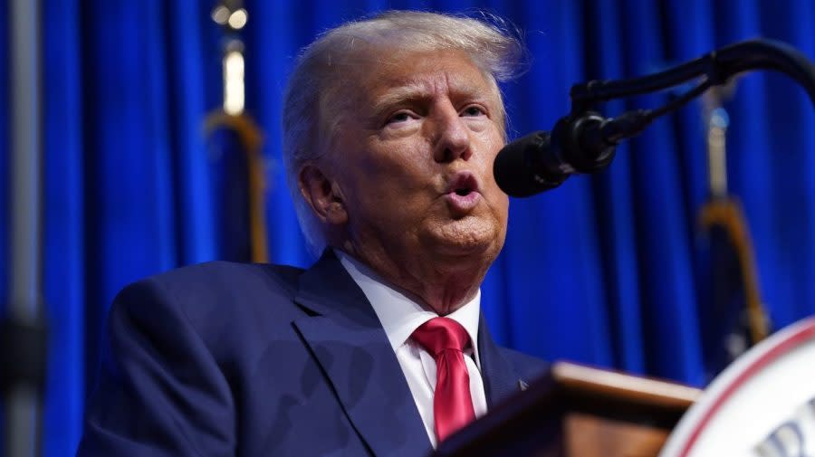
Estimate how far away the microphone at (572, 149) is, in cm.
345.7
